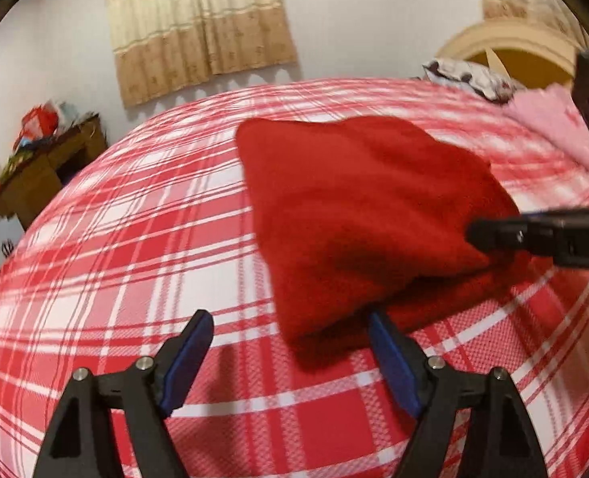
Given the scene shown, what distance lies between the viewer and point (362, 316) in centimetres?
11.9

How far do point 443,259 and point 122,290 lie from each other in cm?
23.5

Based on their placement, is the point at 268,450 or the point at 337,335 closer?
the point at 268,450

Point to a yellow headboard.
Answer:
(513,51)

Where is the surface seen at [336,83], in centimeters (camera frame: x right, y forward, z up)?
(18.3, 90.2, 67.6)

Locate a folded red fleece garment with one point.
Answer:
[360,219]

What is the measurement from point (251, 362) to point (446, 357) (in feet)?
0.349

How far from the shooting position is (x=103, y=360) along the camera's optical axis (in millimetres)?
117

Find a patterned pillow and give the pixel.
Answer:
(468, 75)

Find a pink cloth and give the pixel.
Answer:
[556, 123]

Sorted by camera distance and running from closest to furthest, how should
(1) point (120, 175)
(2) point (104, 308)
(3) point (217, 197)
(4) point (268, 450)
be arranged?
(4) point (268, 450), (2) point (104, 308), (3) point (217, 197), (1) point (120, 175)

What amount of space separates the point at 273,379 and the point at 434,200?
0.476 ft

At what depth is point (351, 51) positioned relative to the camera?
1.741 meters

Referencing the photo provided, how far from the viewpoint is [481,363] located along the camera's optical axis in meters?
0.092

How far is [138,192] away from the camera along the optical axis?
312mm

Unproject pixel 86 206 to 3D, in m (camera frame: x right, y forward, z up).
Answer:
(-0.363, 0.311, 0.061)

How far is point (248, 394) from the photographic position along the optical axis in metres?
0.104

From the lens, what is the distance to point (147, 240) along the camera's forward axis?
8.48 inches

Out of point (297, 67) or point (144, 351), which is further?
point (297, 67)

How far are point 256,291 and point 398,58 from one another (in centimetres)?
268.6

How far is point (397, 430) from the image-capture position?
3.17 inches
